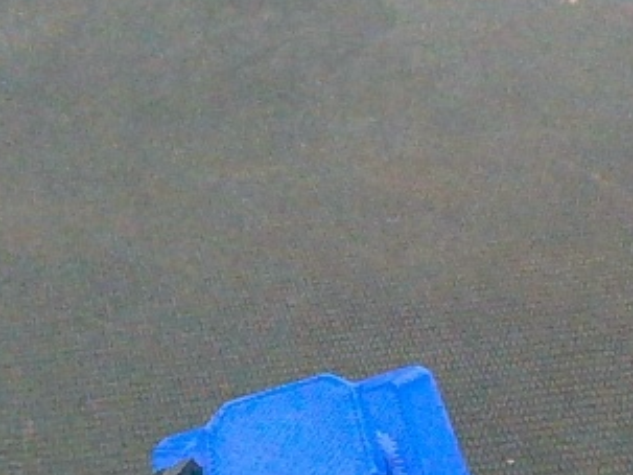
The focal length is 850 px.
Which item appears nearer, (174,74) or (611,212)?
(611,212)

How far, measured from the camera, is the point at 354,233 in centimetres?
27.3

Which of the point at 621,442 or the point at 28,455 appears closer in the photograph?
the point at 621,442

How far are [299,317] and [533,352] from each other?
6.9 cm

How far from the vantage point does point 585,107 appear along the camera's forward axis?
302 mm

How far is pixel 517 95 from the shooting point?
31.6 centimetres

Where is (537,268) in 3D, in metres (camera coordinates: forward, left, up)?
(0.244, -0.065, -0.009)

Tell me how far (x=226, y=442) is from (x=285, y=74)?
265mm

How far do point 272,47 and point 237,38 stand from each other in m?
0.019

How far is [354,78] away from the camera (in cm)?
34.6

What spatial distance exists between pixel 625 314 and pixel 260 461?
0.490ft

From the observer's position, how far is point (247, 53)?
0.376 m

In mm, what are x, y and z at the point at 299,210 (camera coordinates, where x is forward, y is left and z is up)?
(287, 5, 9)

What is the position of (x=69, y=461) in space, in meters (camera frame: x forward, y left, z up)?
(0.227, 0.062, -0.058)

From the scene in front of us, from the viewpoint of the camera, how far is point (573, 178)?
0.272m

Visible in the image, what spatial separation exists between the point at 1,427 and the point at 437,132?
169mm

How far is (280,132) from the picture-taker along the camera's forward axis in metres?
0.325

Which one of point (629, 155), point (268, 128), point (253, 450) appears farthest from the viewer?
point (268, 128)

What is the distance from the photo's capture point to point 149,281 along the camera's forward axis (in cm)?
27.5

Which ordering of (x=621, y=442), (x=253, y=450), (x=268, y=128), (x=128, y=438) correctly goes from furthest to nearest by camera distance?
(x=268, y=128)
(x=128, y=438)
(x=621, y=442)
(x=253, y=450)

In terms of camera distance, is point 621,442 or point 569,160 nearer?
point 621,442

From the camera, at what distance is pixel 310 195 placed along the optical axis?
0.292 metres

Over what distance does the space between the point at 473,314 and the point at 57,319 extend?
0.125 meters
